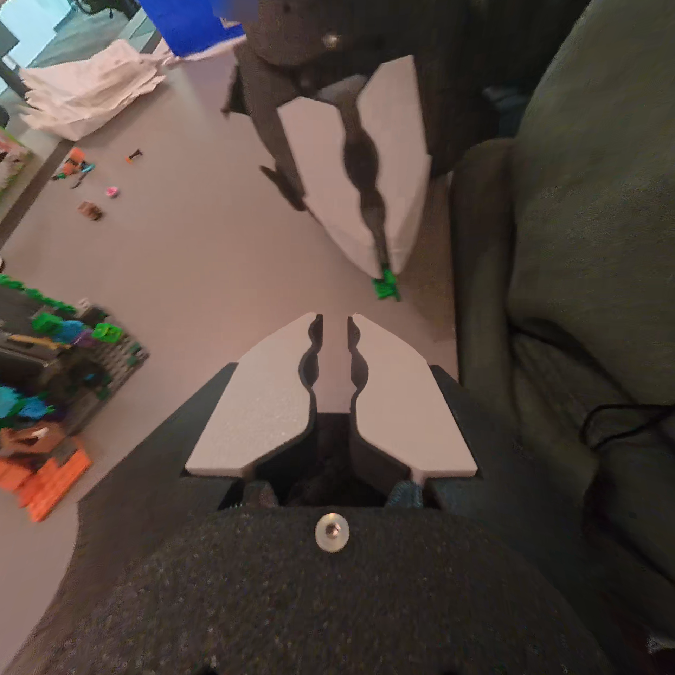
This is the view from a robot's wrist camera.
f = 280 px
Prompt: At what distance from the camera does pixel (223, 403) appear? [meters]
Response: 0.079 m

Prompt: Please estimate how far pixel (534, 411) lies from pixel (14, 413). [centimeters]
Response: 33.1 cm

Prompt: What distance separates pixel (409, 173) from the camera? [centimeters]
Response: 13.2 cm

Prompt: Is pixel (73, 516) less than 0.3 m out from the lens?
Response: yes

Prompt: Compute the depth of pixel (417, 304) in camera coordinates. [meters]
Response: 0.199 m

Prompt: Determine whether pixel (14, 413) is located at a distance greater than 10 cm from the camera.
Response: yes

